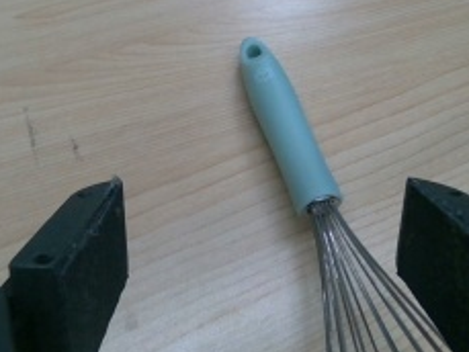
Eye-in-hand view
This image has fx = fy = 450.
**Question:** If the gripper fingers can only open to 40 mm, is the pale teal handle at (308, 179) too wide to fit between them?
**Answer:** No

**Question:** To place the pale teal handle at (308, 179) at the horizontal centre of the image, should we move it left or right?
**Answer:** left

